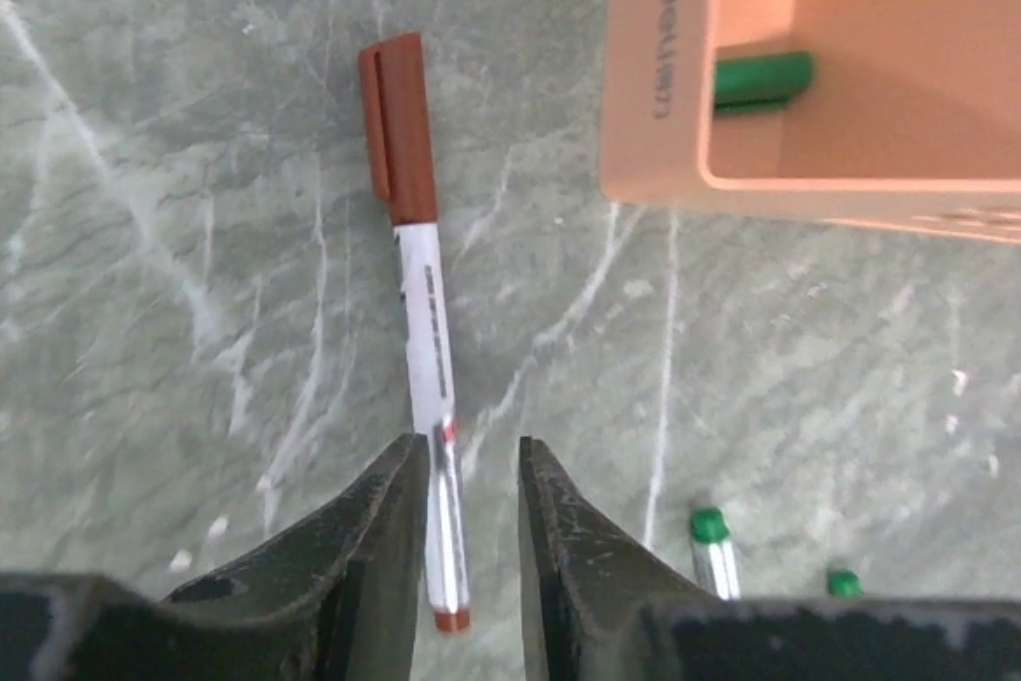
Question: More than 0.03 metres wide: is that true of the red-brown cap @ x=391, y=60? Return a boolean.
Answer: false

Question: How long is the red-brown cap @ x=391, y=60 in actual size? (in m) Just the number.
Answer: 0.040

